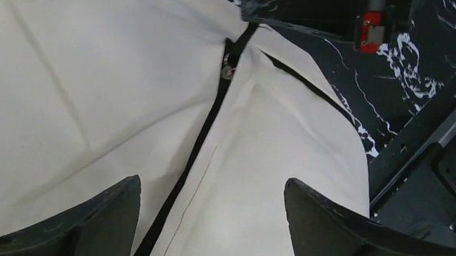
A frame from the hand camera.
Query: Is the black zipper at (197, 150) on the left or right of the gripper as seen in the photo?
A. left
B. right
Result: A
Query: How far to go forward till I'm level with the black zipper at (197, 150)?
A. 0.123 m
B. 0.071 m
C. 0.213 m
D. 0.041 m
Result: B
